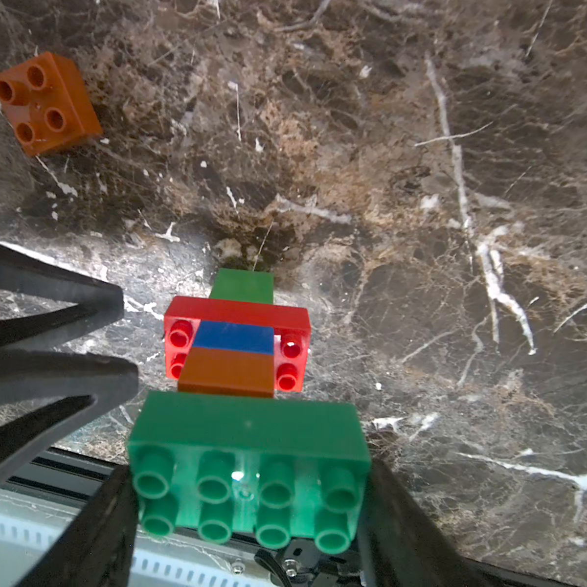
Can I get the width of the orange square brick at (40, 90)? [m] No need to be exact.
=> 0.04 meters
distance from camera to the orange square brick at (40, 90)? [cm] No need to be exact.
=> 14 centimeters
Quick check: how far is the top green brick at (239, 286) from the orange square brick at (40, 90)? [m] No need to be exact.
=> 0.12 meters
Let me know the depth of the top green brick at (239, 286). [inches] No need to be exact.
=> 7 inches
